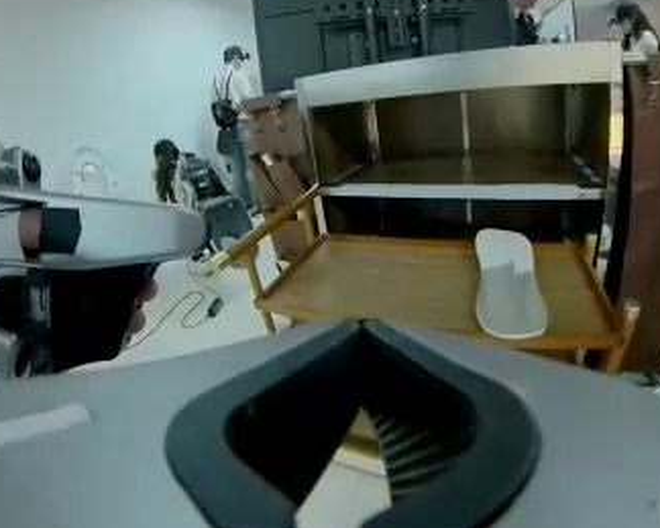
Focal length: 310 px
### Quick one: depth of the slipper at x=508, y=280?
Approximately 48.6cm.

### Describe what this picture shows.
A gripper's camera looks toward a shelving unit with a pale, sole-shaped item on its wooden lower shelf, while several people are in the white-walled room behind it.

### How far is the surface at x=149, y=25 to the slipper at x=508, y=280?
Around 329.2cm.

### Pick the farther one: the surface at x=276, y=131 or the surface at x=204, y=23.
the surface at x=204, y=23

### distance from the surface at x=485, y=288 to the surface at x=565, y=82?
My estimate is 41.8cm.

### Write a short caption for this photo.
Gripper facing a shelving unit

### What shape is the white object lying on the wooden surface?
Long with rounded ends

